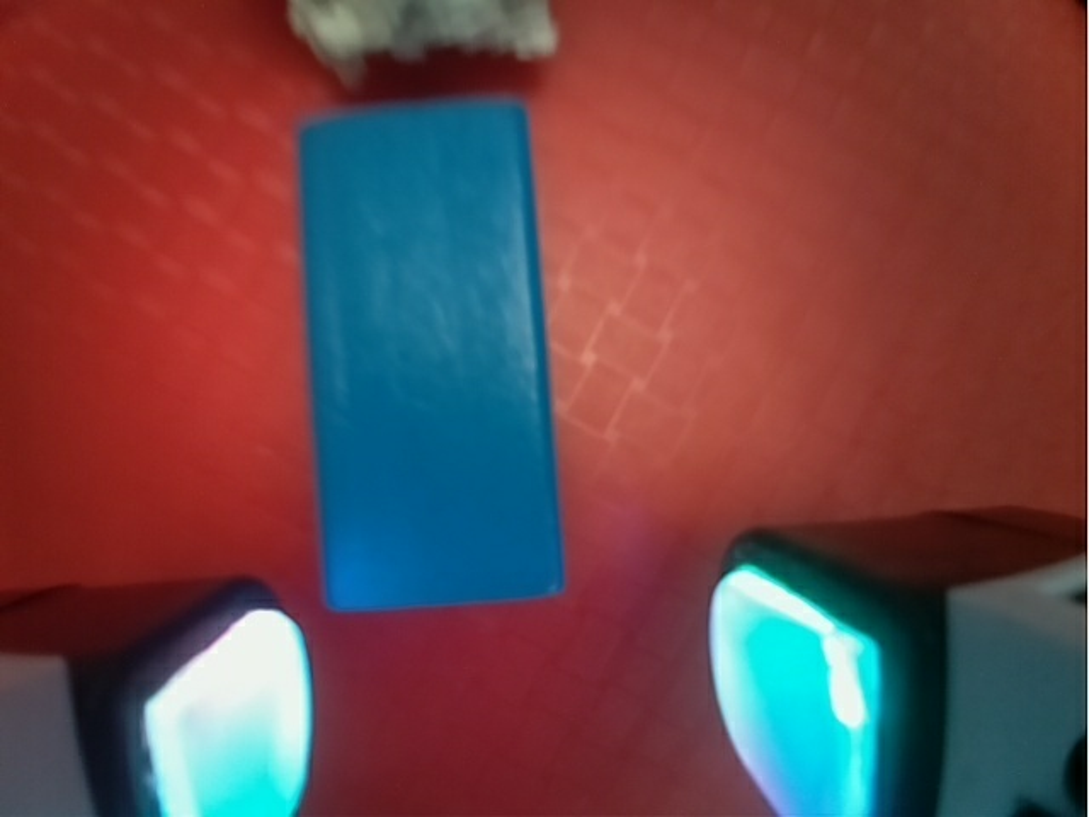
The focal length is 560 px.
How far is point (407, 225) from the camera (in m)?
0.068
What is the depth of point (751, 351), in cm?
8.2
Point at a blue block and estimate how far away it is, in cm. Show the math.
Position in the image: (426, 310)
Edges: (411, 107), (446, 603)
Size in the image = √((446 - 411)² + (603 - 107)²) = 497 px
Real size ≈ 6.0 cm
Depth = focal length · real size / size in the image = 560 · 6.0 / 497 = 6.8 cm
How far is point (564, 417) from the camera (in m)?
0.081
